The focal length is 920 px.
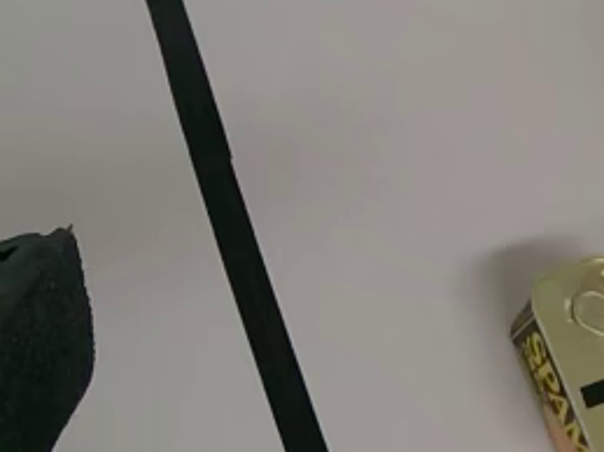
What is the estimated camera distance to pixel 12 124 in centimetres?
47.8

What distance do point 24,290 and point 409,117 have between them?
1.308 feet

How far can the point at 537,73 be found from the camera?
504 mm

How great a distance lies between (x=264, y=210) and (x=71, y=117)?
10.7 centimetres

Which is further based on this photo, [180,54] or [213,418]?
[180,54]

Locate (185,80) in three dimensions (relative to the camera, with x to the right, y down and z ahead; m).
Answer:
(-0.059, -0.076, 0.492)

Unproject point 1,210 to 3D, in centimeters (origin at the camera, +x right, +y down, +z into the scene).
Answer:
(-13.8, -0.8, 46.1)

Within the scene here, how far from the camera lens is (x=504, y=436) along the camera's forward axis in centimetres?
42.7

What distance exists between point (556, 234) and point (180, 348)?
196mm

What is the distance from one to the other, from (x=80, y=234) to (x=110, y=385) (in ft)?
0.246

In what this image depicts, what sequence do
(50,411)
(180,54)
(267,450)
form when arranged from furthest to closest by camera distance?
(180,54), (267,450), (50,411)

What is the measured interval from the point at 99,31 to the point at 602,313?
0.969ft

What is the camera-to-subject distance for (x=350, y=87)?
1.624 feet

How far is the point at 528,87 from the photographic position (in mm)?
501

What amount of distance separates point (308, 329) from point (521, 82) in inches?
7.28

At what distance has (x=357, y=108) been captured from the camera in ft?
1.609

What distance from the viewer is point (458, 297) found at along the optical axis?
0.453 m

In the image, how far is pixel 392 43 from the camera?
50.8cm

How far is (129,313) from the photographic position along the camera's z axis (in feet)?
1.456

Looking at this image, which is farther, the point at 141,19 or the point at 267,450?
the point at 141,19

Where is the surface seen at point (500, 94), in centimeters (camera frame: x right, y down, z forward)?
(11.0, -7.3, 49.9)

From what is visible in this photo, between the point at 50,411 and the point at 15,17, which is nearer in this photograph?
the point at 50,411

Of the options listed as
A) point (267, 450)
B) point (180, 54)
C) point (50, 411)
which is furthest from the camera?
point (180, 54)
